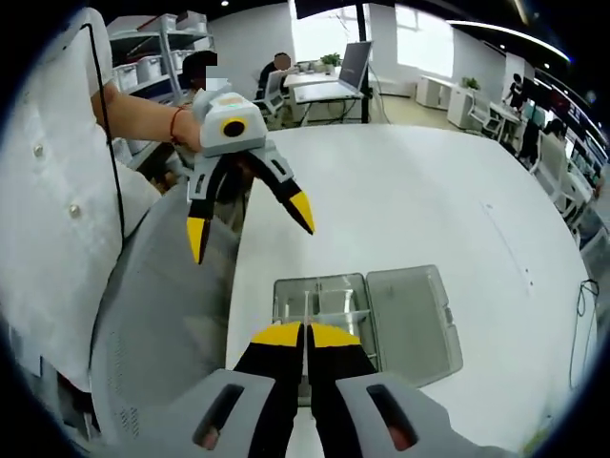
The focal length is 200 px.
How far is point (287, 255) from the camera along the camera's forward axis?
336mm

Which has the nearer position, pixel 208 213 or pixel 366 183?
pixel 208 213

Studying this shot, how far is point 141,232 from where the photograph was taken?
0.211 meters

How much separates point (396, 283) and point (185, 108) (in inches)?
16.46

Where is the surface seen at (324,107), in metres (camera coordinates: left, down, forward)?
(-0.291, -1.952, 2.686)

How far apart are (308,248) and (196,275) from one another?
0.621ft

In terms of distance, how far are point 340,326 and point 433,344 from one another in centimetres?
13.2

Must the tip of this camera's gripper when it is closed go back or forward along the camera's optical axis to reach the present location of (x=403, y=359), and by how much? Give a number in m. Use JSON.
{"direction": "forward", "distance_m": 0.063}

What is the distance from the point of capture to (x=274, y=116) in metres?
2.517

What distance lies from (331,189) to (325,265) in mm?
191

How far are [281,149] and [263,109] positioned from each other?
6.407 ft

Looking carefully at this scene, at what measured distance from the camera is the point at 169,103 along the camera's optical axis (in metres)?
1.351

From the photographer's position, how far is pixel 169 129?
0.237 metres

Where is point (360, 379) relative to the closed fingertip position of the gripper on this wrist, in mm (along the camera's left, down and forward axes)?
(-15, -11, -71)

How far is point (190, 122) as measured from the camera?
8.88 inches

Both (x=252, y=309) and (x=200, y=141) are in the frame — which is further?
(x=252, y=309)

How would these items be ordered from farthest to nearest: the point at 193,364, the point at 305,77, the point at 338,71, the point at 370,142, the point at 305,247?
the point at 338,71
the point at 305,77
the point at 370,142
the point at 305,247
the point at 193,364

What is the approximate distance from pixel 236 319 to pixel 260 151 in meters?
0.238

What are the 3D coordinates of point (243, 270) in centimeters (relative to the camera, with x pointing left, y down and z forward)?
(10.4, 6.2, 32.4)

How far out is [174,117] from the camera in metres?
0.231

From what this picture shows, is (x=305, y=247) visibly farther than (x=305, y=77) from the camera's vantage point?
No

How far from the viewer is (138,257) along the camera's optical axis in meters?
0.201

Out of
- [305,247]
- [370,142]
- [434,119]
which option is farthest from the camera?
[434,119]

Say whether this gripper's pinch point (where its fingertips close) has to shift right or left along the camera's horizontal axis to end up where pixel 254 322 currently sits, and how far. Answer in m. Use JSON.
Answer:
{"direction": "left", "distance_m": 0.078}

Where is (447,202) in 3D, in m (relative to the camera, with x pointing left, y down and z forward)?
(-0.324, -0.070, 0.376)

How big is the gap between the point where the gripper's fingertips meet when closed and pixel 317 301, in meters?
0.155

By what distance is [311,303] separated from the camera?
0.904ft
